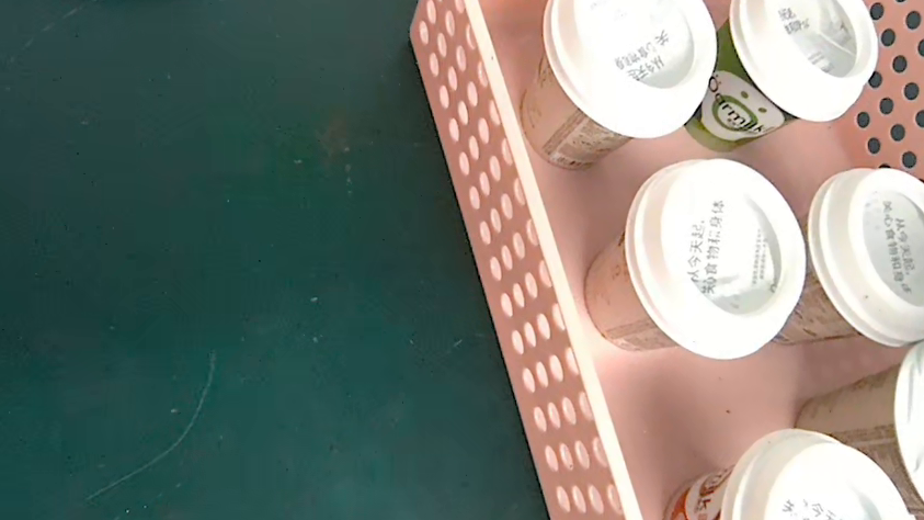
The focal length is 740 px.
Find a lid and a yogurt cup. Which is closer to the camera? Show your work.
Lid: at (796, 11), depth: about 32.8 cm
Yogurt cup: at (700, 277), depth: about 27.2 cm
Comparison: 27.2 < 32.8
Closer: yogurt cup
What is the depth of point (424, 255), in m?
0.313
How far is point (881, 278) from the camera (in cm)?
30.2
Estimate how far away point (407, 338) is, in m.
0.300
